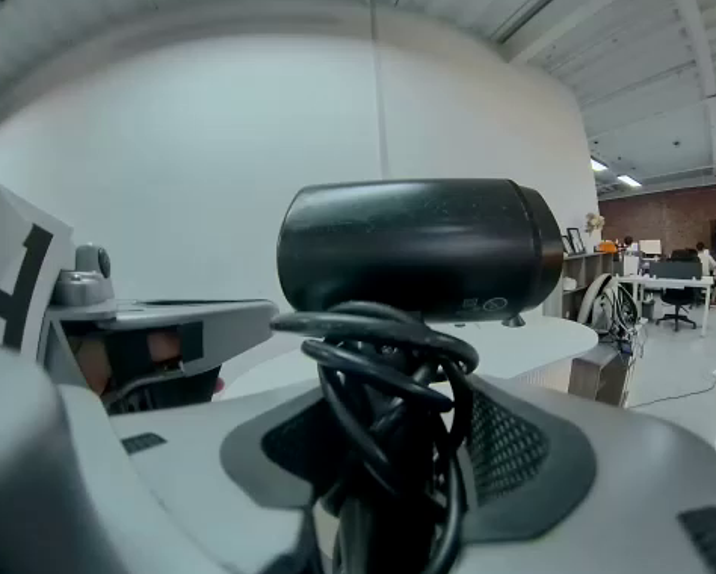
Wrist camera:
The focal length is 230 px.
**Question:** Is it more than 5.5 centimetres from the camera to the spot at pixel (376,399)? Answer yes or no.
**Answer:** yes

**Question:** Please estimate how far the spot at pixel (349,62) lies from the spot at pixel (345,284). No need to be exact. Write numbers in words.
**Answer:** one hundred twenty-three centimetres

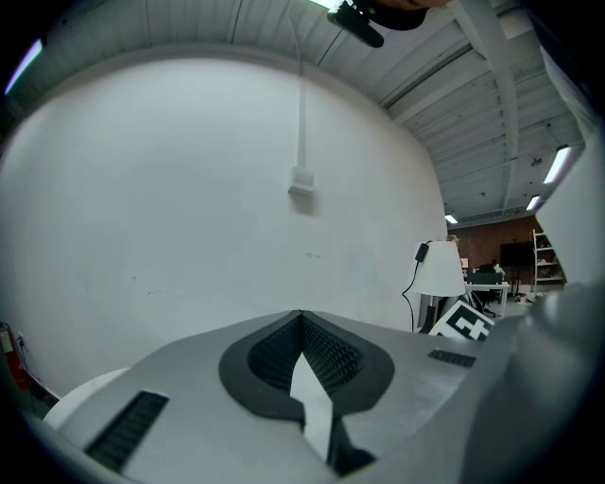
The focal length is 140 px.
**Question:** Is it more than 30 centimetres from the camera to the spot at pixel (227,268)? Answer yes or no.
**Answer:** yes

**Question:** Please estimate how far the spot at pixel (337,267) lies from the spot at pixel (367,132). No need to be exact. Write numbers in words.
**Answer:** eighty-nine centimetres

